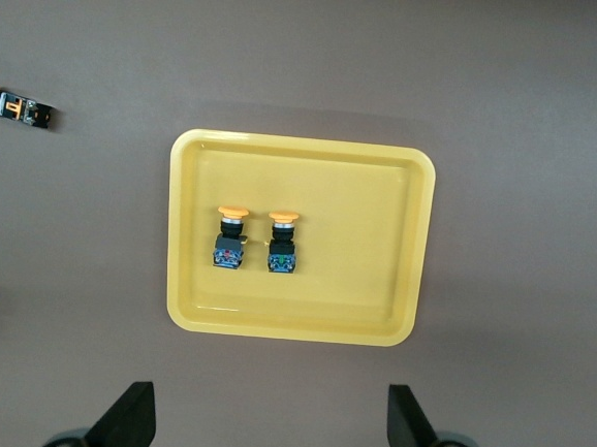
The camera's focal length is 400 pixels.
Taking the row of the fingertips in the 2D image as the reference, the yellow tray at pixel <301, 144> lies above it.
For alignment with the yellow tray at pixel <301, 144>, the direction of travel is right.
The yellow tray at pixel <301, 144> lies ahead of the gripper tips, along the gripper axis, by 358 mm.
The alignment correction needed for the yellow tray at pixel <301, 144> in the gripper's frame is 13 mm to the right and 152 mm up.
